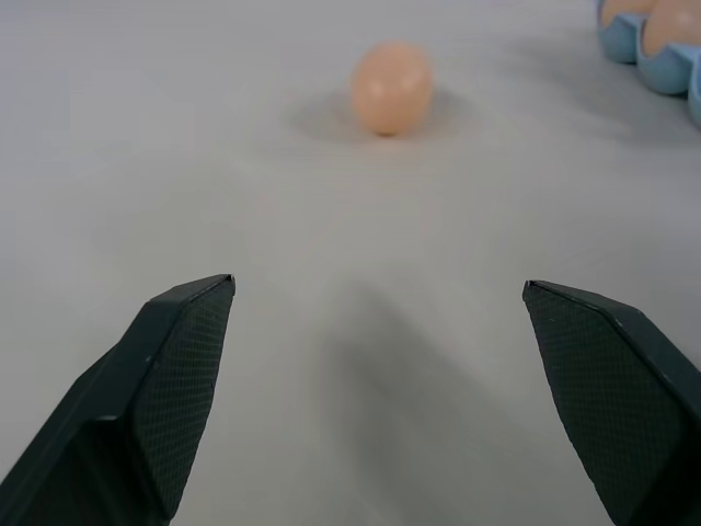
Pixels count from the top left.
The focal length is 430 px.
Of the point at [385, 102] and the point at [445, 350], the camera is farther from the point at [385, 102].
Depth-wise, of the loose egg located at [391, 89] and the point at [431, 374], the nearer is the point at [431, 374].
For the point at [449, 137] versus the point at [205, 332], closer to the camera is the point at [205, 332].
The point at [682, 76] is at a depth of 0.221 m.
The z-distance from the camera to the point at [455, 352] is 0.131 m.
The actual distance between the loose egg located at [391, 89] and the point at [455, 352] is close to 0.133 m.
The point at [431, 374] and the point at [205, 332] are 0.070 m apart.
